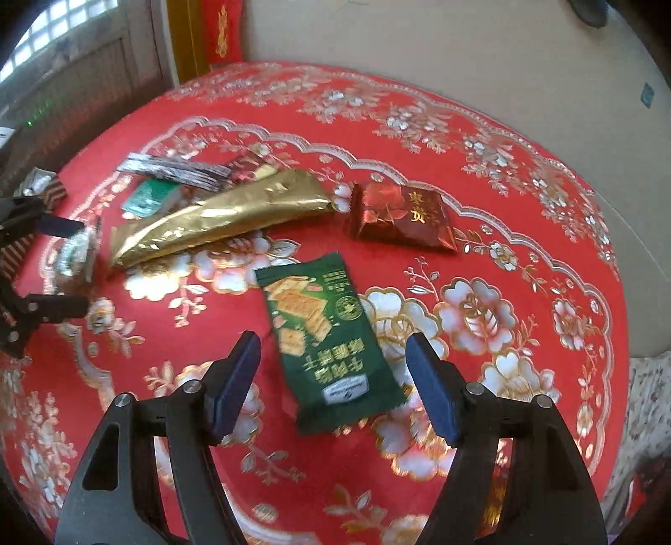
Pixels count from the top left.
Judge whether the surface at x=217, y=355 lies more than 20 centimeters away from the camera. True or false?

false

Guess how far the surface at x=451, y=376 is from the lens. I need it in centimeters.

8 centimeters

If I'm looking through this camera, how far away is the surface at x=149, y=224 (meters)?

0.15 meters

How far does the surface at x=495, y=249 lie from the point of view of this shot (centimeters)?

19 centimeters

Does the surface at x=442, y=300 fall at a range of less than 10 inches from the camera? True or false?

true

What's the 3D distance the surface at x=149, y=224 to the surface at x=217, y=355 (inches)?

4 inches

